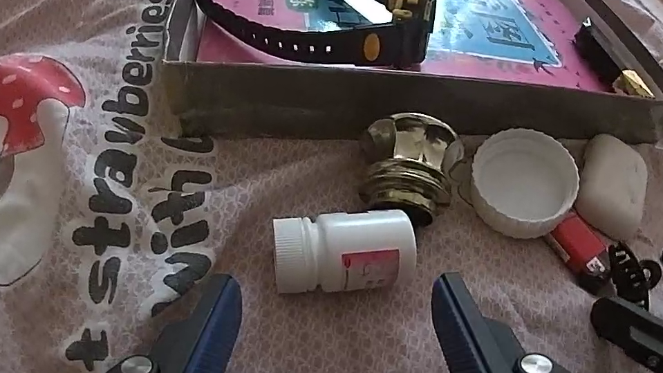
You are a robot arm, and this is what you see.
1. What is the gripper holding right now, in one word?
Nothing
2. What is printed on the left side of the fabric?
It has dark lettering, including the word "strawberries", and a red shape with pale spots.
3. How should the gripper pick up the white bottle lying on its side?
Grasp gently around its body.
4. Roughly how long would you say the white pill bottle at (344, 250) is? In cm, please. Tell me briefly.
The estimate for the length of the white pill bottle at (344, 250) is 4.6 cm.
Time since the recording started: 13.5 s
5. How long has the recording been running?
The recording has been running for 13.5 seconds.
